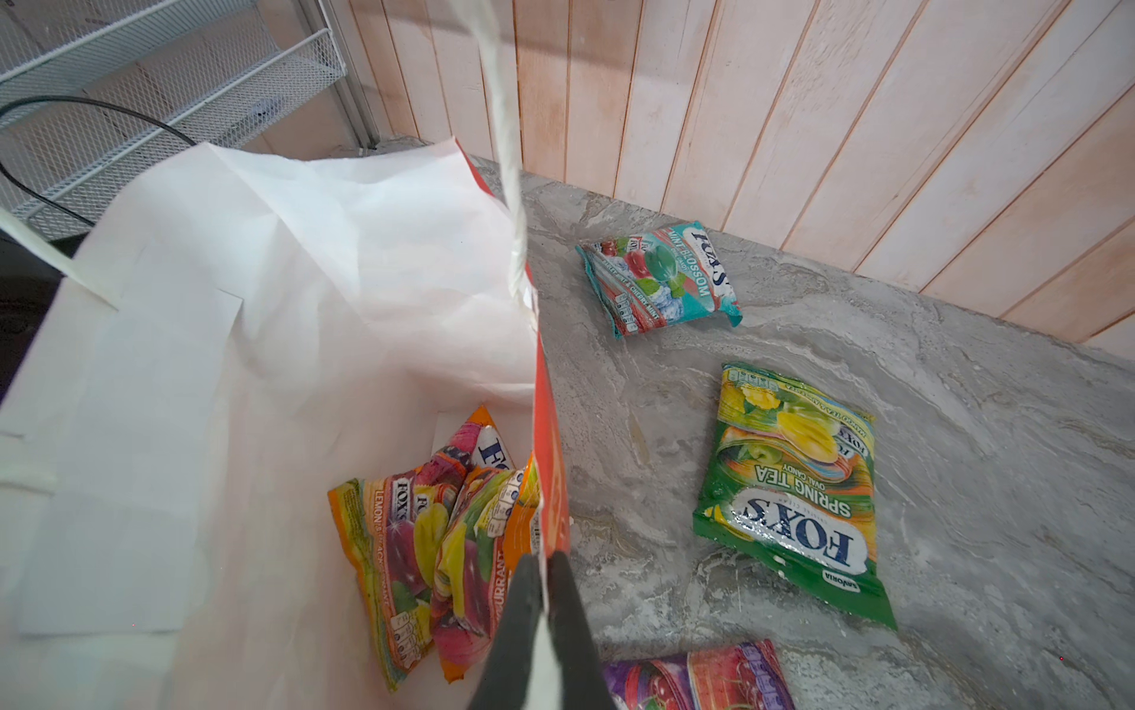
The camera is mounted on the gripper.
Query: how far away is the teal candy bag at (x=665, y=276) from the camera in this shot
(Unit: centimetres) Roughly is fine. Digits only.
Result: 41
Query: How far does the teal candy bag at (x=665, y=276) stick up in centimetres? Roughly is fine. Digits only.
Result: 4
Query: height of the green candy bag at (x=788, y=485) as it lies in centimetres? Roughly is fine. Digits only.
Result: 4
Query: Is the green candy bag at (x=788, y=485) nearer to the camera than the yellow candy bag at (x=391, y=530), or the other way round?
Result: yellow candy bag
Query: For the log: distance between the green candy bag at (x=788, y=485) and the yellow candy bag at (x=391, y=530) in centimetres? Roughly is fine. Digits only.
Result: 29
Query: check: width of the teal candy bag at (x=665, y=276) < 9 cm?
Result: Nope.
